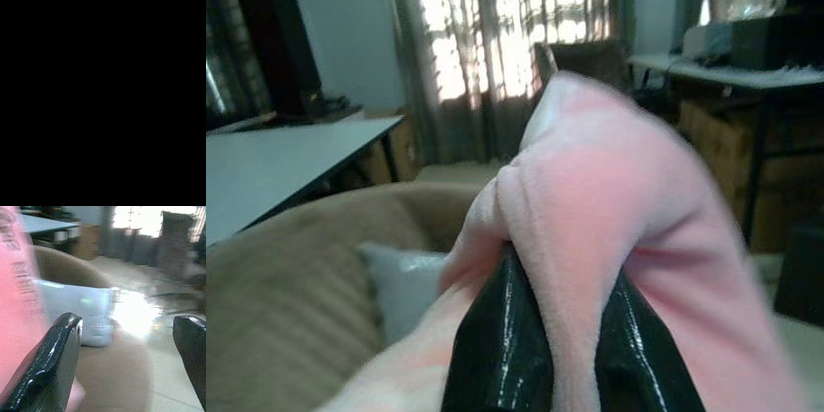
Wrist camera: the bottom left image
the point at x=68, y=315 camera distance: 9.4 centimetres.
true distance the point at x=82, y=306 to the point at x=132, y=391: 31.5 centimetres.
further back: the point at x=202, y=353 or the point at x=82, y=306: The point at x=82, y=306.
the point at x=101, y=372 distance from viewpoint: 55.4 centimetres.
